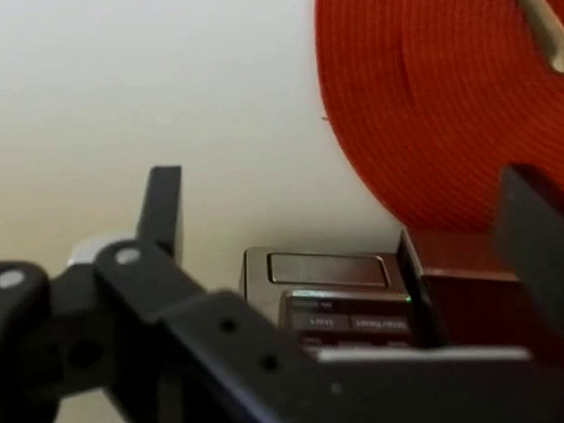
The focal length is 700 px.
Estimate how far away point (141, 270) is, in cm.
11.5
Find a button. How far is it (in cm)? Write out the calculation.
Position in the image: (377, 323)
Edges: (352, 323), (407, 323)
Size in the image = 407 − 352 = 55 px
True size ≈ 2.8 cm
Depth = focal length × true size / size in the image = 700 × 2.8 / 55 = 35.6 cm
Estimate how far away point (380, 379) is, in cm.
9.1
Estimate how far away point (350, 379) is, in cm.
8.4
